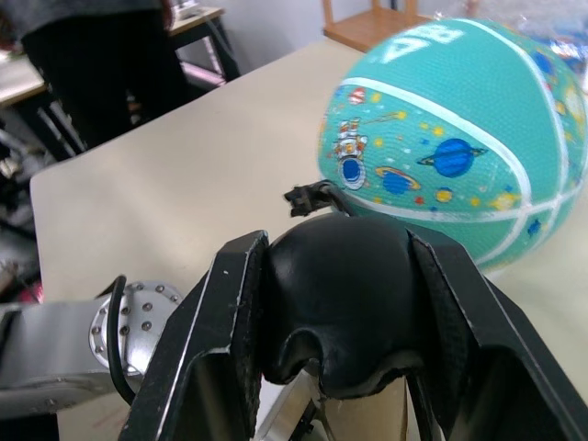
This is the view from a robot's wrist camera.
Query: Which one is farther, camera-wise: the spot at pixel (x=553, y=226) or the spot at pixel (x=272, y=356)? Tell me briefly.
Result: The spot at pixel (x=553, y=226) is deeper.
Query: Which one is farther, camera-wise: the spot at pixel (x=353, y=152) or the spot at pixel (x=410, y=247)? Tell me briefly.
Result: The spot at pixel (x=353, y=152) is deeper.
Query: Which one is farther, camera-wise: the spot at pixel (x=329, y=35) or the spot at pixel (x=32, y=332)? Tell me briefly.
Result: The spot at pixel (x=329, y=35) is deeper.
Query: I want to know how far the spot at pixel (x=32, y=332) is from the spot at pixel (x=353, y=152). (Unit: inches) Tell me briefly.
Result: About 8.5 in apart.
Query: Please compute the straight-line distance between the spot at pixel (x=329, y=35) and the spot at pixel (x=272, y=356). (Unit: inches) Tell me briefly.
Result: It's about 30.8 in.
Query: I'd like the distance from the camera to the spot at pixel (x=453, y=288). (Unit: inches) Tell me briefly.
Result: I'd say 2.5 in.
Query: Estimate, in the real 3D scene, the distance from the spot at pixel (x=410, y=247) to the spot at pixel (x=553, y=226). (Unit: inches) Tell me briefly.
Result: I'd say 6.8 in.
